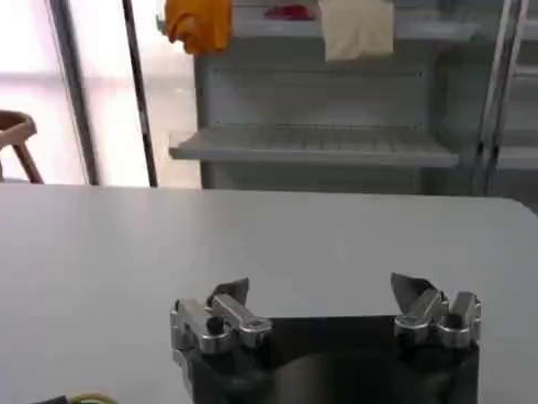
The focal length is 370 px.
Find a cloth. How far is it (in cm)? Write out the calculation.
Position in the image: (198, 19)
Opposite edges: (166, 27), (231, 27)
Size in the image = 231 - 166 = 65 px
Physical size ≈ 18.5 cm
Distance from the camera = focal length · physical size / size in the image = 370 · 18.5 / 65 = 105.3 cm
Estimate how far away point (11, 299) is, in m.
0.33
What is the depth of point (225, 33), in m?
1.01
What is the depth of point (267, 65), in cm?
138.7
